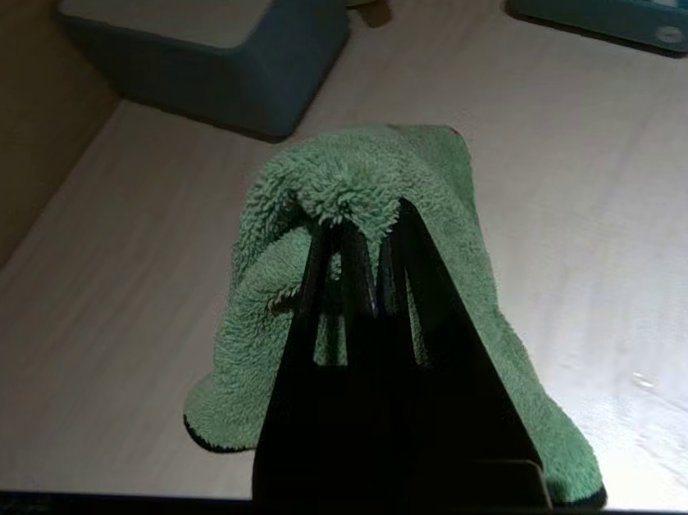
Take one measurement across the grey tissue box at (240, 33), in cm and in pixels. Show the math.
Physical size ≈ 19.8 cm
Endpoints: (66, 33), (348, 33)
Size in the image = 348 − 66 = 282 px
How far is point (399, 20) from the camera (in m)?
0.40
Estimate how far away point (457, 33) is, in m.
0.38
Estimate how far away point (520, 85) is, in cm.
34.6
